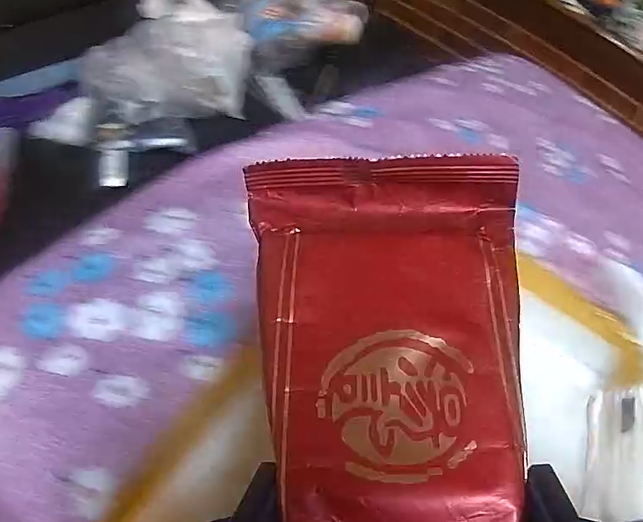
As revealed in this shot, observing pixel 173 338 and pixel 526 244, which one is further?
pixel 526 244

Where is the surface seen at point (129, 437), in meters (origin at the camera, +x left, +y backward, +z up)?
(0.084, -0.203, -0.071)

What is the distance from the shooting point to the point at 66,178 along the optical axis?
768 mm

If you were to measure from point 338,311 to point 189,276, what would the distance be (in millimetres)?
158

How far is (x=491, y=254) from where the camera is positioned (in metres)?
0.147

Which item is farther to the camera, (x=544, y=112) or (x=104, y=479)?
(x=544, y=112)

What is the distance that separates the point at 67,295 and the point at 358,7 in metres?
1.153

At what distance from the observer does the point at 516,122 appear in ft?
1.903

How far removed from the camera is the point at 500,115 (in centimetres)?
57.9

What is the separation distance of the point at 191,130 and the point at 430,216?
866 mm

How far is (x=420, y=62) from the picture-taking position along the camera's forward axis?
1.303 meters

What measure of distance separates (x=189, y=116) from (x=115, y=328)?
0.789 metres

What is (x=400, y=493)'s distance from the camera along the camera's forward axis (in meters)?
0.105

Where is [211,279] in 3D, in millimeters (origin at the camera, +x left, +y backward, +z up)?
(60, -279, -9)

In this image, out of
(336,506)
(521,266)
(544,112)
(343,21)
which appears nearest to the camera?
(336,506)

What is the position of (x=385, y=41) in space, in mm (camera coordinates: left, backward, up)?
(-149, -1305, 591)

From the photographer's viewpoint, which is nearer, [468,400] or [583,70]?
[468,400]

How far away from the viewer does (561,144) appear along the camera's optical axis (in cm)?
59.3

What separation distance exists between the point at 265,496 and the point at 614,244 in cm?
47.7

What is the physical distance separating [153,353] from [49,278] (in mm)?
74

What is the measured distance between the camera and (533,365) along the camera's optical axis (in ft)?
1.011

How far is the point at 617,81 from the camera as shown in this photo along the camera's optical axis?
1.135m

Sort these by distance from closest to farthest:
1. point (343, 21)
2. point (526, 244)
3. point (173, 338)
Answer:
point (173, 338), point (526, 244), point (343, 21)
